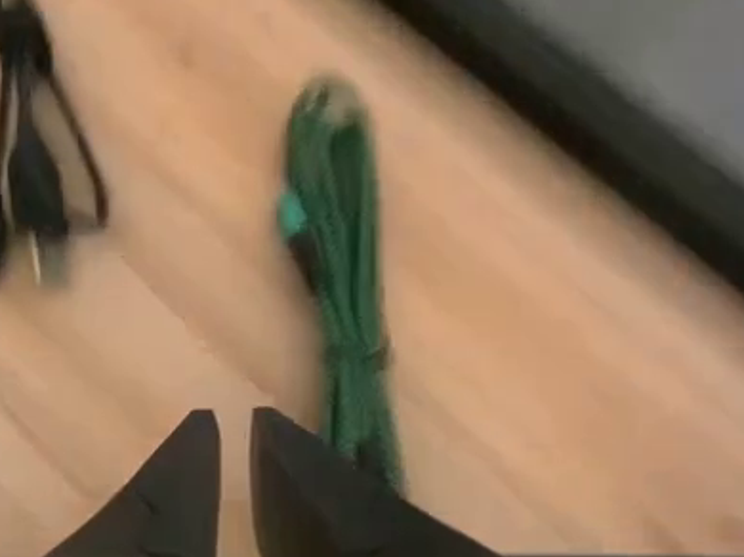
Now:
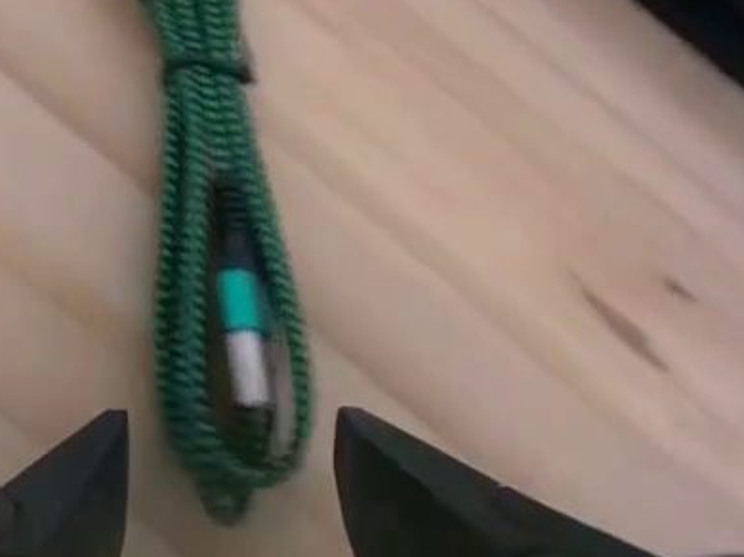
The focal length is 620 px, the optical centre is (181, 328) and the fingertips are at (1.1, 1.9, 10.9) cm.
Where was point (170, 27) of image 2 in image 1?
[334, 323]
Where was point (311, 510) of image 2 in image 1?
out of view
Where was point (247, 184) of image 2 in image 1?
[382, 445]
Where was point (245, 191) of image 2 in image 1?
[380, 450]
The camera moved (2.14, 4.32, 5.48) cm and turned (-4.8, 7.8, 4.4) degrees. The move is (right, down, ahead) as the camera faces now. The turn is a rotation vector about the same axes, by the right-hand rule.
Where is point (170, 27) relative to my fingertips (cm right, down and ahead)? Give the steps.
Same point in image 1: (334, 323)
Lens distortion: small
Without the rotation = (334, 323) rotated by (4.8, -7.8, -4.4) degrees = (245, 263)
Shift in y = 263 - 27 = 236 px
Pixels from centre = 263 - 328 = -65 px
Depth = (focal length · move down - pixels from centre · move ahead) / shift = (620 · 4.32 - (-65) · 5.48) / 236 = (2678.4 - (-356.2)) / 236 = 3034.6 / 236 = 12.9 cm
Right of the camera = (x - centre x) · depth / focal length = (170 - 181) · 12.9 / 620 = -0.2 cm
Down from the camera = (y - centre y) · depth / focal length = (27 - 328) · 12.9 / 620 = -6.3 cm
From the fingertips = (right, down, depth) - fingertips = (-0.2, -6.3, 12.9) - (1.1, 1.9, 10.9) = (-1.3, -8.2, 2.0) cm
Between the fingers? no
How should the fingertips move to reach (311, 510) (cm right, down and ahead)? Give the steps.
Same point in image 1: out of view, so can't triangulate
Depth ≈ 12.4 cm
Right of the camera = (x - centre x) · depth / focal length = (311 - 181) · 12.4 / 620 = 2.6 cm
Down from the camera = (y - centre y) · depth / focal length = (510 - 328) · 12.4 / 620 = 3.6 cm
From the fingertips = (right, down, depth) - fingertips = (2.6, 3.6, 12.4) - (1.1, 1.9, 10.9) = (1.5, 1.7, 1.5) cm
Between the fingers? no
